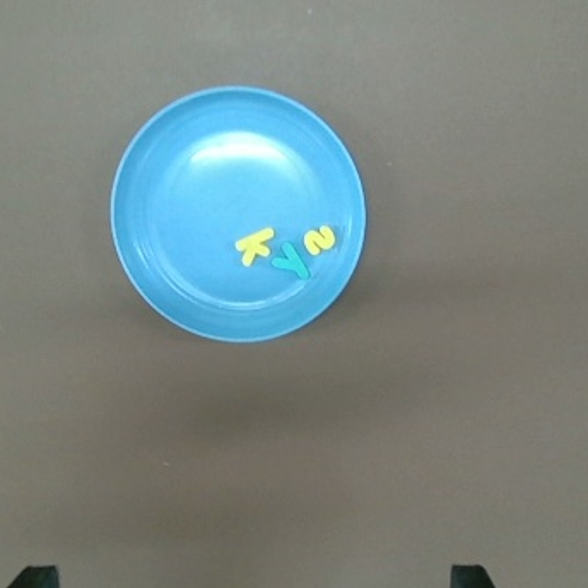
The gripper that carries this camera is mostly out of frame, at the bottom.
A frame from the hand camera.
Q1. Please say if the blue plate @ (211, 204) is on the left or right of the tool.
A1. left

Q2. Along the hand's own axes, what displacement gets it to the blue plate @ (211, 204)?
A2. left 61 mm, up 131 mm, forward 380 mm

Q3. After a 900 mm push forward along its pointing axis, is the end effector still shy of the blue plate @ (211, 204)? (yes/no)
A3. no

